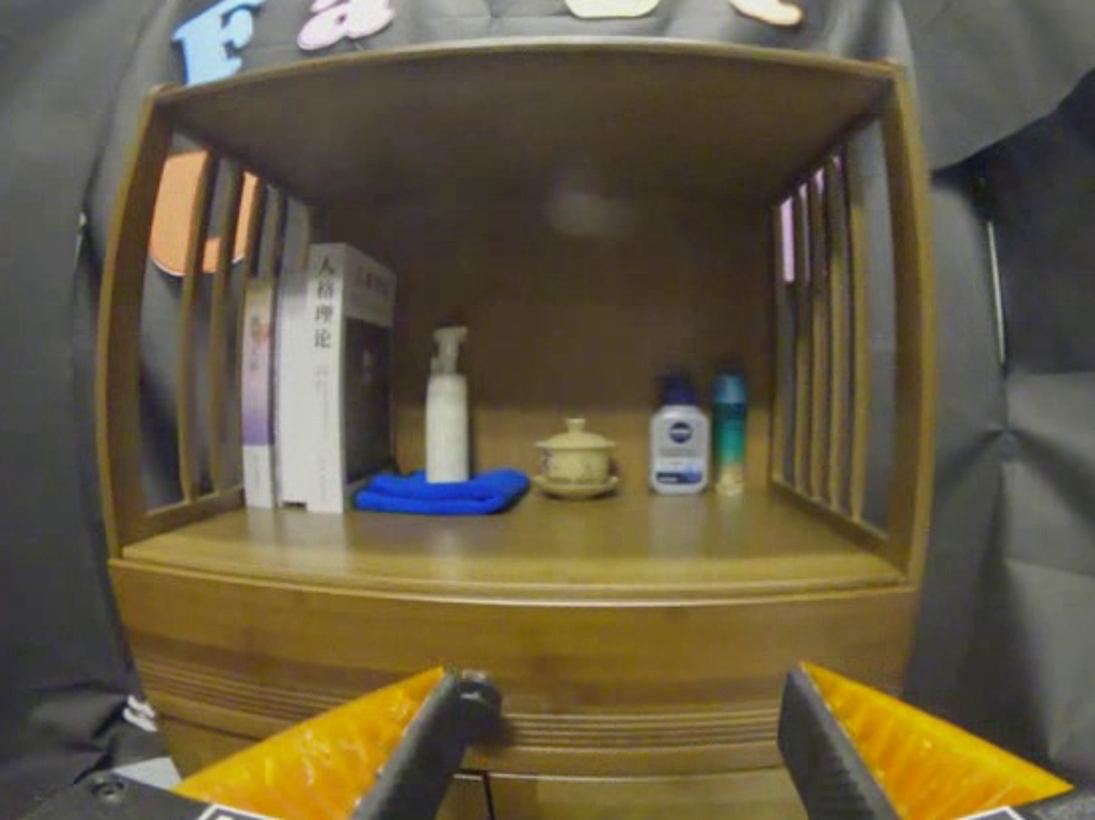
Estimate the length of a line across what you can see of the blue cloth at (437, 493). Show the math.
Physical size ≈ 15.2 cm
Edge pixels: (357, 496), (523, 490)
Apparent size = sqrt((523 - 357)^2 + (496 - 490)^2) = 166 px
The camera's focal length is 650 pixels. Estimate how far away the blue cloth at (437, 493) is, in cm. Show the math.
Depth = focal length * physical size / apparent size = 650 * 15.2 / 166 = 59.5 cm
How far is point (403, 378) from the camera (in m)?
0.692
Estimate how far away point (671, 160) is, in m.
0.556
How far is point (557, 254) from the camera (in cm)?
69.3
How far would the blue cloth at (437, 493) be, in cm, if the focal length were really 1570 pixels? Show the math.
Depth = focal length * physical size / apparent size = 1570 * 15.2 / 166 = 143.8 cm
